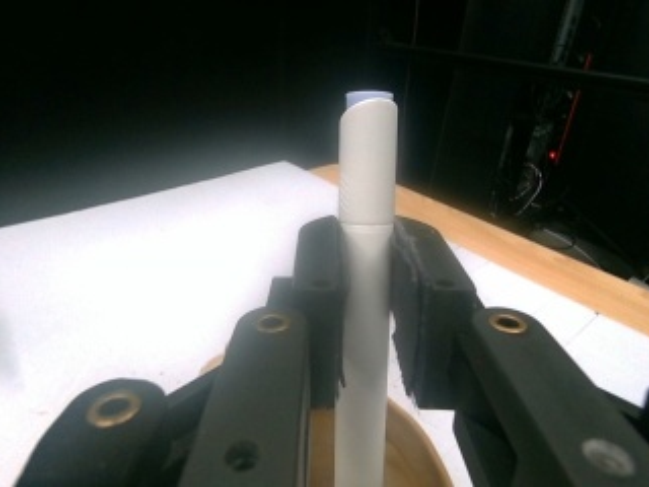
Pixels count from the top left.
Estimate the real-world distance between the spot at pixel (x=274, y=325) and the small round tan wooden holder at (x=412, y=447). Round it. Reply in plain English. 4 inches or so.
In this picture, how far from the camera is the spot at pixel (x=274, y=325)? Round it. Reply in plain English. Close to 3 inches.
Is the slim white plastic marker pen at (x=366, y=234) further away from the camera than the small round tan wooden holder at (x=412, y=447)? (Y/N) N
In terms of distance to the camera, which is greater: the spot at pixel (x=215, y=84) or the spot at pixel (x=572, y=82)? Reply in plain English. The spot at pixel (x=572, y=82) is the farther one.
